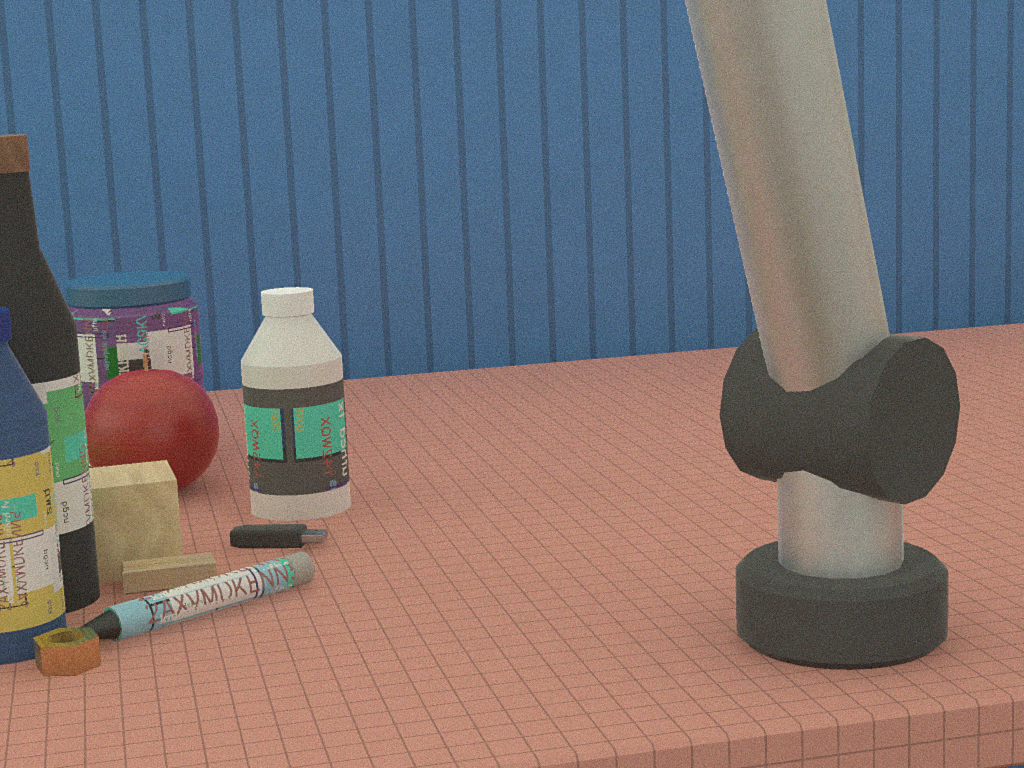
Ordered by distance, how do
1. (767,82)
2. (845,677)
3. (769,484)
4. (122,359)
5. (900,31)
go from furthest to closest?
(900,31)
(122,359)
(769,484)
(845,677)
(767,82)

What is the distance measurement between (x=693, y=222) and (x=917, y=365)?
866 mm

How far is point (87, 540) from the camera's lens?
86.8 cm

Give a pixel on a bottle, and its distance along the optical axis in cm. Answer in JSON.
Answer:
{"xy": [294, 413], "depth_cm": 100.3}

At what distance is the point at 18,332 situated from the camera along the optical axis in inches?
32.63

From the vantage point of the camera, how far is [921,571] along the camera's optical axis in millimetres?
751

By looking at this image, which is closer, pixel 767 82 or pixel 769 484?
pixel 767 82

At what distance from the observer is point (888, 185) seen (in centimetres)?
162.3

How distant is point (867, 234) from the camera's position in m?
0.717

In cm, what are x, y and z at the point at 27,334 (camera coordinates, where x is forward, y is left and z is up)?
(83.0, 22.9, 2.3)

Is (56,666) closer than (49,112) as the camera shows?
Yes

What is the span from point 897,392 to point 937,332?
2.864ft

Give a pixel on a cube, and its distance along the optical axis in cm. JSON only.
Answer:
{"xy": [134, 515], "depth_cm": 90.7}

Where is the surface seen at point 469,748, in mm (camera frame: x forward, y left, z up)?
(671, 16, -139)

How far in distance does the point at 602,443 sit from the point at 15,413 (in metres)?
0.492

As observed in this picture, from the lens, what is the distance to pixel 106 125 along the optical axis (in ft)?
4.757

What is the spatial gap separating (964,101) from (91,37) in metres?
0.785

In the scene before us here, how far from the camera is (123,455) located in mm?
1052

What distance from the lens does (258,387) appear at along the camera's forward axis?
39.60 inches
